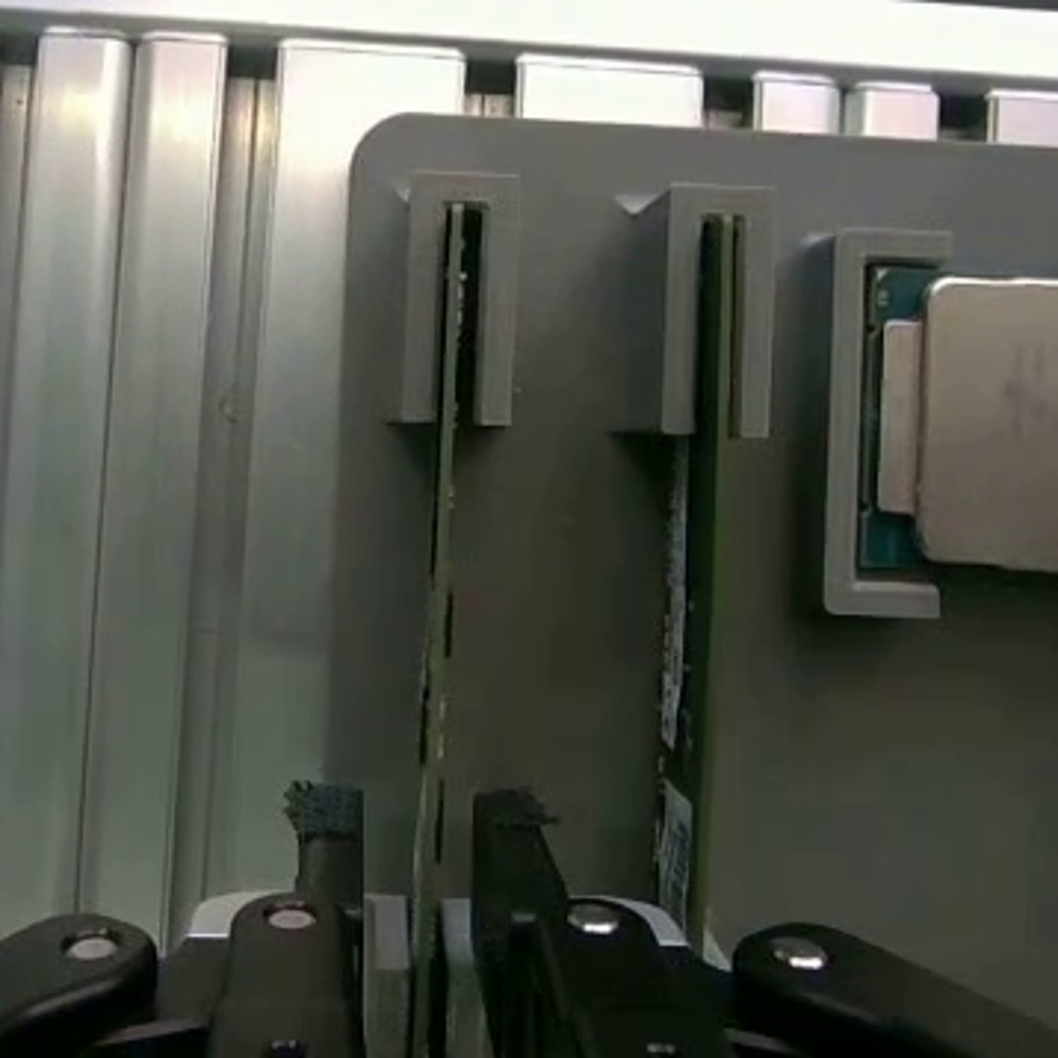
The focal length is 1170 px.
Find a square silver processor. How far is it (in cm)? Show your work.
Location: (1035, 435)
Edge pixels: (1037, 571), (1045, 282)
Span in pixels = √((1045 - 1037)² + (571 - 282)²) = 289 px
Physical span ≈ 4.3 cm
Distance from the camera = focal length · physical span / span in pixels = 1170 · 4.3 / 289 = 17.4 cm
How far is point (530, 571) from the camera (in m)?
0.182
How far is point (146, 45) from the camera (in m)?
0.192
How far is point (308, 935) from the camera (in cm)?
10.2
